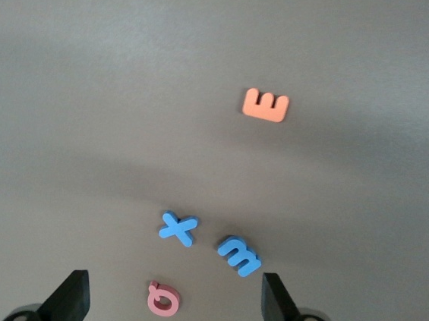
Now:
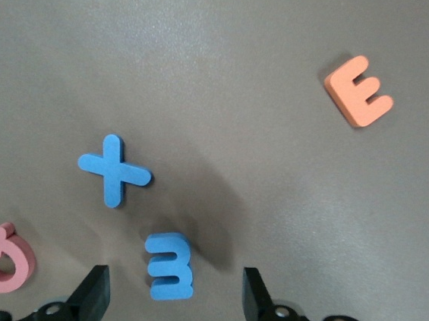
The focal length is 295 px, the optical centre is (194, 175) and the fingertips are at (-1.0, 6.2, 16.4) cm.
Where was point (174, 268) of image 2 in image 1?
[241, 255]
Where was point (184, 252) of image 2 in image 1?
[240, 245]
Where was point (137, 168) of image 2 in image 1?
[187, 221]
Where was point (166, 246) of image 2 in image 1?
[229, 247]
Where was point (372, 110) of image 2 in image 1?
[278, 109]
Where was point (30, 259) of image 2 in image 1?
[175, 293]
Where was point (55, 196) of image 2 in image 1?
[162, 256]
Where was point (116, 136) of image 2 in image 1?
[167, 213]
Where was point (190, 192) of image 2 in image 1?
[221, 213]
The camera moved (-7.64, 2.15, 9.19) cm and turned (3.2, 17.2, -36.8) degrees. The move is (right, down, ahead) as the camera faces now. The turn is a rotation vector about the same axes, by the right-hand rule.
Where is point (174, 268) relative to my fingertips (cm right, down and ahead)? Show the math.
Same point in image 1: (241, 255)
Lens distortion: small
Without the rotation = (241, 255) rotated by (-3.2, -17.2, 36.8) degrees = (92, 259)
Parallax in x = 92 - 174 = -82 px
Pixels from centre = 92 - 194 = -102 px
Depth = (focal length * move right - pixels from centre * move ahead) / parallax = (295 * (-7.64) - (-102) * 9.19) / (-82) = (-2253.8 - (-937.38)) / (-82) = -1316.42 / (-82) = 16.1 cm
Right of the camera = (x - centre x) * depth / focal length = (174 - 194) * 16.1 / 295 = -1.1 cm
Down from the camera = (y - centre y) * depth / focal length = (268 - 175) * 16.1 / 295 = 5.1 cm
From the fingertips = (right, down, depth) - fingertips = (-1.1, 5.1, 16.1) - (-1.0, 6.2, 16.4) = (-0.1, -1.1, -0.3) cm
Is that point where the fingertips would close? maybe
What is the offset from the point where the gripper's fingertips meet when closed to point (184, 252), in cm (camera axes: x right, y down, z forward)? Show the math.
Same point in image 1: (240, 245)
Lens distortion: small
Without the rotation = (240, 245) rotated by (-3.2, -17.2, 36.8) degrees = (98, 249)
Parallax in x = 98 - 184 = -86 px
Pixels from centre = 98 - 194 = -96 px
Depth = (focal length * move right - pixels from centre * move ahead) / parallax = (295 * (-7.64) - (-96) * 9.19) / (-86) = (-2253.8 - (-882.24)) / (-86) = -1371.56 / (-86) = 15.9 cm
Right of the camera = (x - centre x) * depth / focal length = (184 - 194) * 15.9 / 295 = -0.5 cm
Down from the camera = (y - centre y) * depth / focal length = (252 - 175) * 15.9 / 295 = 4.2 cm
From the fingertips = (right, down, depth) - fingertips = (-0.5, 4.2, 15.9) - (-1.0, 6.2, 16.4) = (0.5, -2.0, -0.5) cm
Is that point where the fingertips would close? no
